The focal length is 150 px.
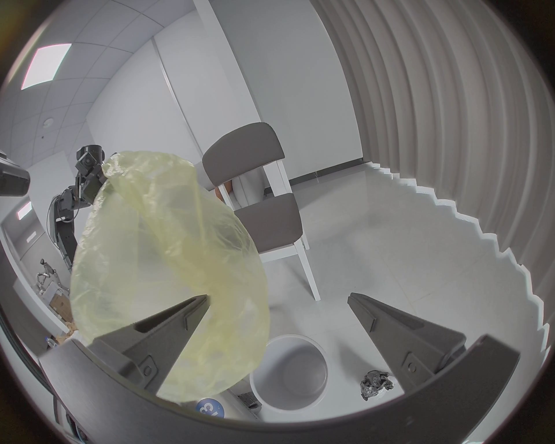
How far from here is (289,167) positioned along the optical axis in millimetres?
1894

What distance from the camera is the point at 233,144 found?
63.4 cm

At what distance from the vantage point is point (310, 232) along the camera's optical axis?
111.5 cm

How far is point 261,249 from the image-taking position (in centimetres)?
46.0

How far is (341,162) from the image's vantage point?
182.7 cm

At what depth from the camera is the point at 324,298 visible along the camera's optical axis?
66.7 cm

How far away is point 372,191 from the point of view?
1238 mm

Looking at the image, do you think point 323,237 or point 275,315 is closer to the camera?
point 275,315

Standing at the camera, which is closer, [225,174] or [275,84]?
[225,174]

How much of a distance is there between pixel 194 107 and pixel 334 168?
6.481 ft

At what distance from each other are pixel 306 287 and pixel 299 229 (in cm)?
44.8

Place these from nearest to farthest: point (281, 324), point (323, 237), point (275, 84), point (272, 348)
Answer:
1. point (272, 348)
2. point (281, 324)
3. point (323, 237)
4. point (275, 84)

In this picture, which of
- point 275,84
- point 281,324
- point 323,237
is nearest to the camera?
point 281,324

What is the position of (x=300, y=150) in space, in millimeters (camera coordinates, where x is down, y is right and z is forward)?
(-920, 294, 1771)

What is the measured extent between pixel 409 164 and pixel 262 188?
1465 mm

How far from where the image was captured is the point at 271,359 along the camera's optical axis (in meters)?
0.417

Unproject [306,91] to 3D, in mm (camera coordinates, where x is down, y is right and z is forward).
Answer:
(-1530, 340, 1371)

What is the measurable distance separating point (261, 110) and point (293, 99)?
0.395 m

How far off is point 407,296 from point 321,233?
67.6 centimetres

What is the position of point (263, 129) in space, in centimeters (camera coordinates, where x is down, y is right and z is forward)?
(-41.8, -6.4, 59.8)

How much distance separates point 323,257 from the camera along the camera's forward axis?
0.874 meters

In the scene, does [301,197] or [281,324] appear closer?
[281,324]

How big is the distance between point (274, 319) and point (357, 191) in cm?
130.0
